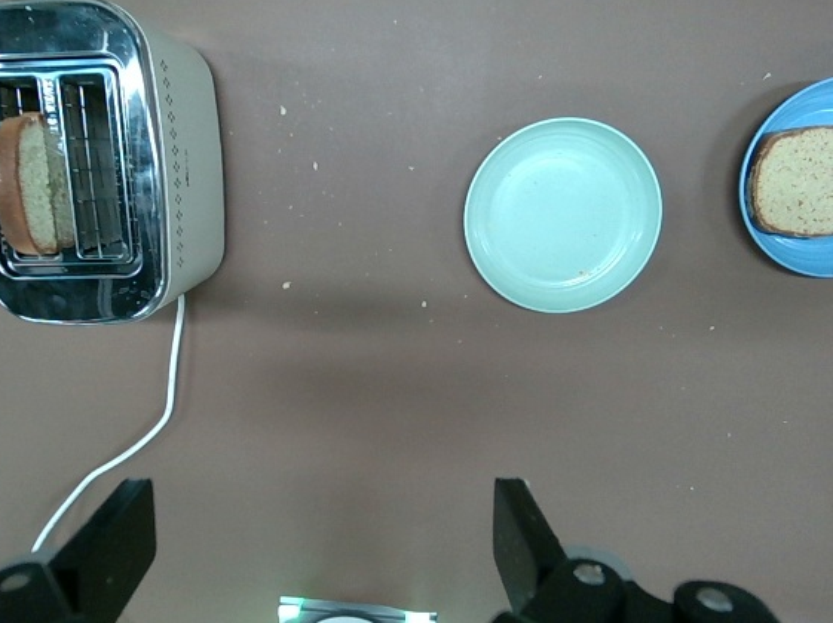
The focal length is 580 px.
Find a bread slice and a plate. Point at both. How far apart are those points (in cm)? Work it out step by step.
Bread slice: pixel (28, 174), depth ~ 40.7 cm
Plate: pixel (563, 199), depth ~ 59.4 cm
Gap across the image ~ 44.5 cm
Depth gap = 59.4 - 40.7 = 18.7 cm
Distance = sqrt(gap across the image**2 + depth gap**2) = sqrt(44.5**2 + 18.7**2) = 48.3 cm
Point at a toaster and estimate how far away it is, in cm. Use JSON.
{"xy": [122, 92], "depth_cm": 42.3}
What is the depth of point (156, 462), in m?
0.684
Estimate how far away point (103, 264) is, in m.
0.448
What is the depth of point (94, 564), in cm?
11.6
